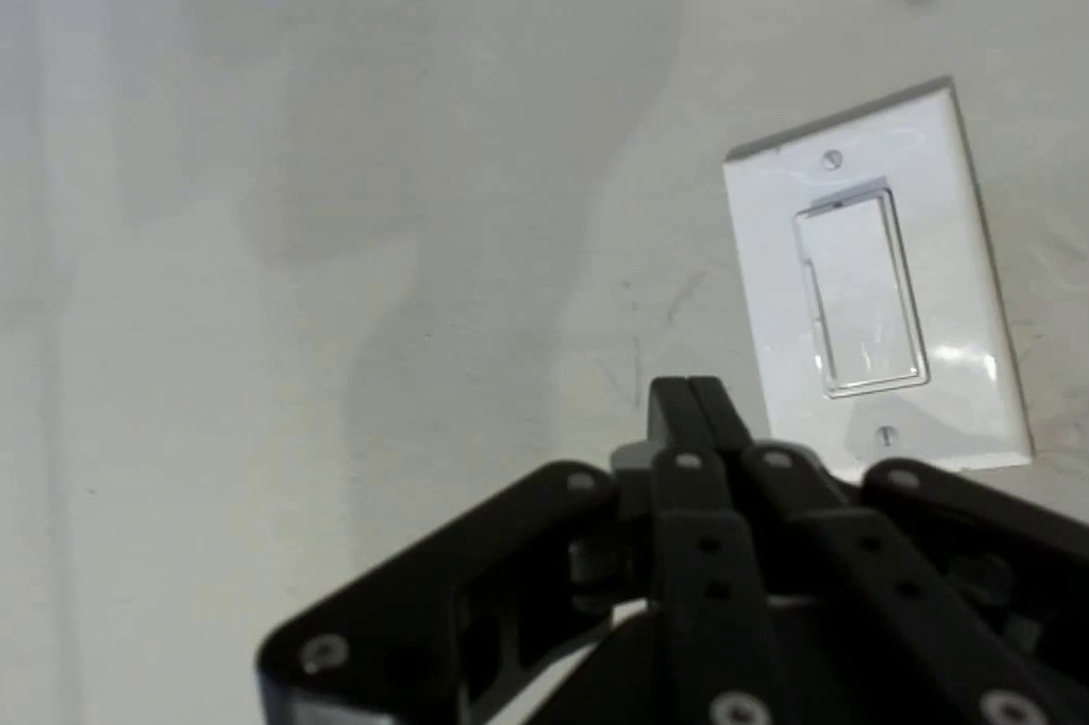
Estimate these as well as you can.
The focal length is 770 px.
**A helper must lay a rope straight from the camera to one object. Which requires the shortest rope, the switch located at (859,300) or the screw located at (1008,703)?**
the screw

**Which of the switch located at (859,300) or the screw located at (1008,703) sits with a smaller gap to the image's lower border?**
the screw

